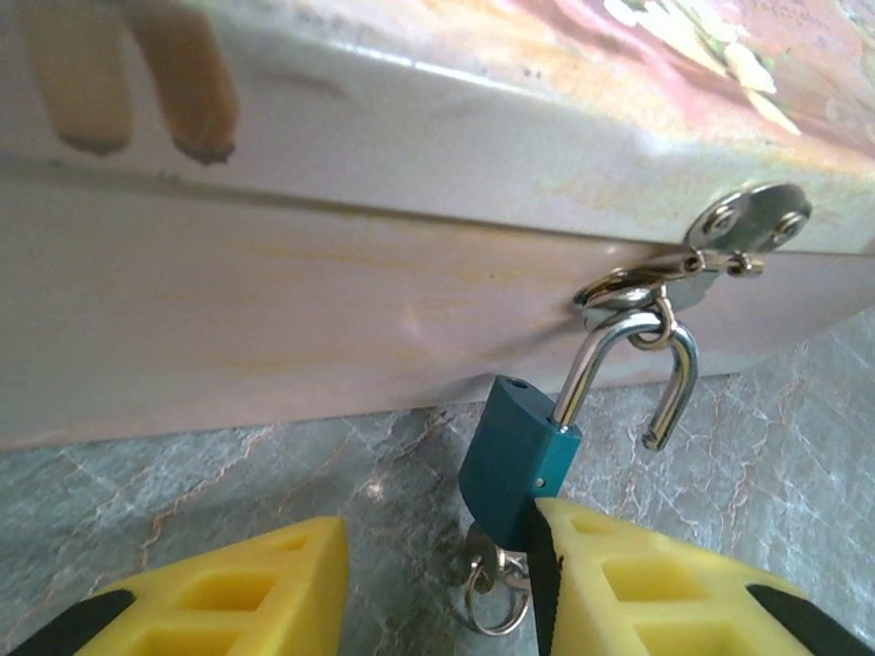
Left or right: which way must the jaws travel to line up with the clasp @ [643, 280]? I'm going with right.
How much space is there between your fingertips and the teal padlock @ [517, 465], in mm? About 18mm from the teal padlock @ [517, 465].
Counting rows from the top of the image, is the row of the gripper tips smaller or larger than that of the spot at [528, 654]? The row number is smaller for the gripper tips.
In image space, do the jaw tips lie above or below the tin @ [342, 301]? The jaw tips appear below the tin @ [342, 301] in the image.
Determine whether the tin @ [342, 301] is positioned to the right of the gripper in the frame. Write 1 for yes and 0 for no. 0
